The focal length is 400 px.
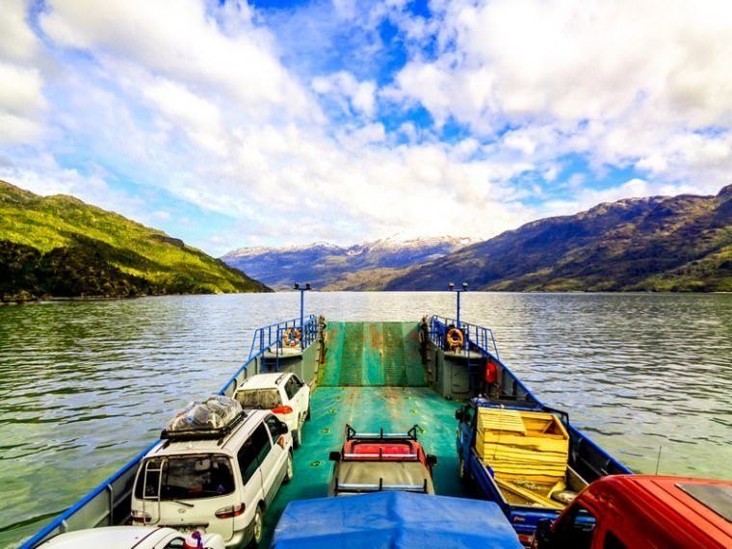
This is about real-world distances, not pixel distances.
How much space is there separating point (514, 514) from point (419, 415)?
9.43 metres

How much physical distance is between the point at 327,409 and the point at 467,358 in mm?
6974

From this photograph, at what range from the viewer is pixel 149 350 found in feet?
148

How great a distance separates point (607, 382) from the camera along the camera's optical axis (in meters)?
32.4

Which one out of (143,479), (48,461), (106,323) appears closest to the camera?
(143,479)

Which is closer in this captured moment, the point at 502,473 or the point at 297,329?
the point at 502,473

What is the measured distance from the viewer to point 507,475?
9.62 metres

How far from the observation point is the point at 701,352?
1806 inches

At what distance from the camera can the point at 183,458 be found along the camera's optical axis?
7668 millimetres

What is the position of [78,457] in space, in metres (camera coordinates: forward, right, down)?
(17.64, -12.67, 8.09)

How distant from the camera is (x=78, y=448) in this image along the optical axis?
18.6 m

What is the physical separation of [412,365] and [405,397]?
351 cm

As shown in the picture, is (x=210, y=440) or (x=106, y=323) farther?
(x=106, y=323)

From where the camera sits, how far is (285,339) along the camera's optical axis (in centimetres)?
2056

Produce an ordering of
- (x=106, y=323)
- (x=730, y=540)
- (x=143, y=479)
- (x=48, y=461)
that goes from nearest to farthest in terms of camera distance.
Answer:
(x=730, y=540)
(x=143, y=479)
(x=48, y=461)
(x=106, y=323)

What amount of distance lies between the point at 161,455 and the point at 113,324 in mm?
73176

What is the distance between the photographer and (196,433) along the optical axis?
26.7ft

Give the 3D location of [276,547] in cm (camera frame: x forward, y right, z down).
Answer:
(412, -92, 281)

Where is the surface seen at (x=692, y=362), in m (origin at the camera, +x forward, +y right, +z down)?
(40.22, 32.77, 8.86)

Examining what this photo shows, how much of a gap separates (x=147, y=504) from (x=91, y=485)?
10768 mm

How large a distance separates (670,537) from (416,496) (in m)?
2.54

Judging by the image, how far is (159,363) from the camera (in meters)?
37.9

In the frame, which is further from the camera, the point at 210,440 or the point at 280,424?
the point at 280,424
